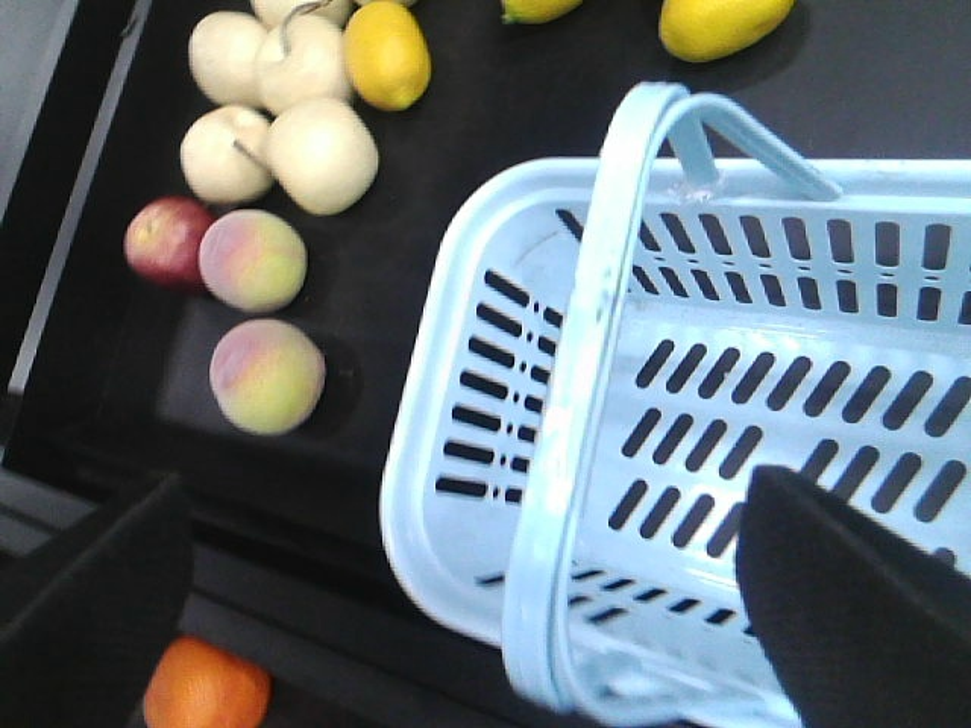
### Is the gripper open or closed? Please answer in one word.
Open

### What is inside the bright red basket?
The basket is light blue rather than red, and it appears to be empty.

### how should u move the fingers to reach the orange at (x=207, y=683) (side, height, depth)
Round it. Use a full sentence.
The gripper-frame move from the fingertips to the orange at (x=207, y=683) is 6 in left, 12 in down and 10 in forward.

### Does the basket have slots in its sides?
Yes, it does.

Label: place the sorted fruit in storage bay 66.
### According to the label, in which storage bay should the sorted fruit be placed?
The sorted fruit should be placed in storage bay 66.

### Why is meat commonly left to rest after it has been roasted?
Resting allows the juices to redistribute, so that the meat remains moist when it is carved.

